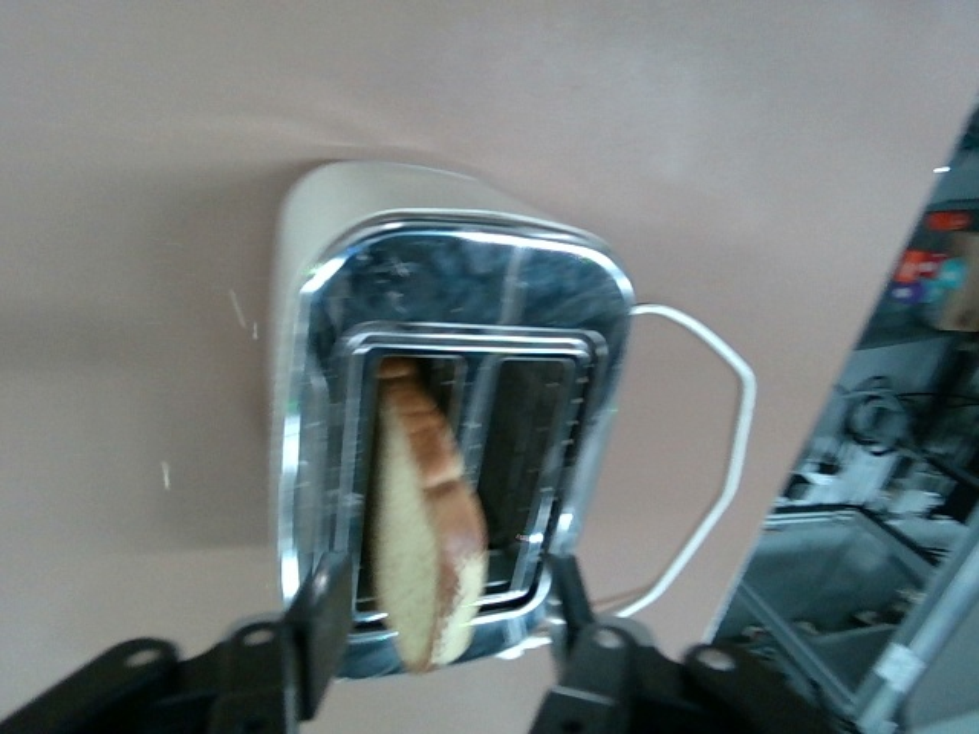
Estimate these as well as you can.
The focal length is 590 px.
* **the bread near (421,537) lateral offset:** 0.6 in to the left
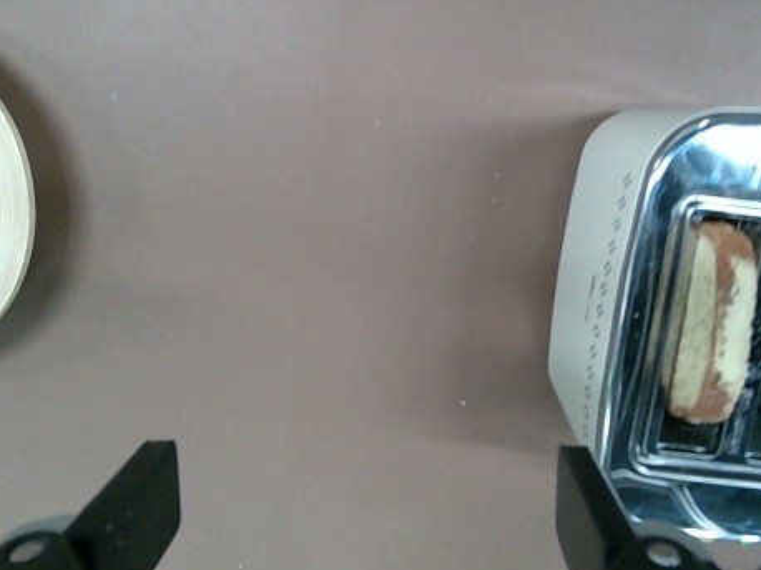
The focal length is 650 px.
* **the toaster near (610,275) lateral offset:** 5.0 in to the right
